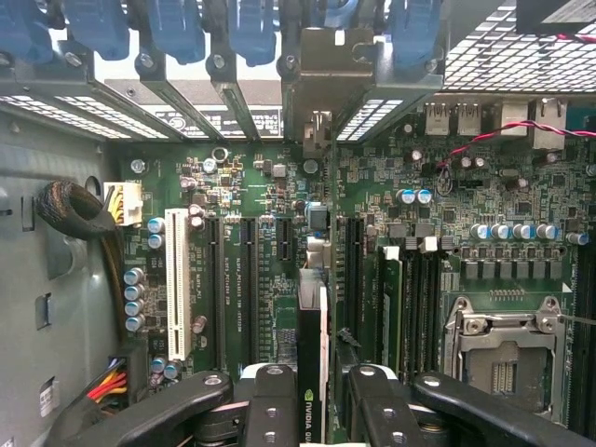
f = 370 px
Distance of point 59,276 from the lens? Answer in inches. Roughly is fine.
7in, roughly.

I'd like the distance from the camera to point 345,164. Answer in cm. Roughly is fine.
22cm.

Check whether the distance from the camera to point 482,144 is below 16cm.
No.

